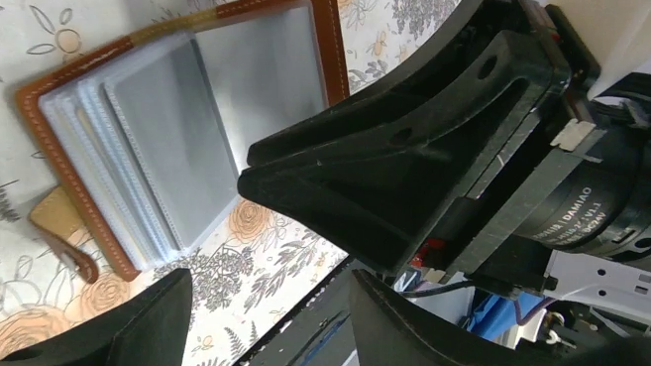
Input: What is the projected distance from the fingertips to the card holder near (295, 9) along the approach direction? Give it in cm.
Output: 11.1 cm
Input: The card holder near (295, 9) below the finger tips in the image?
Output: no
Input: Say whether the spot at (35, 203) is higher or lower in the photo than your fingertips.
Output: higher
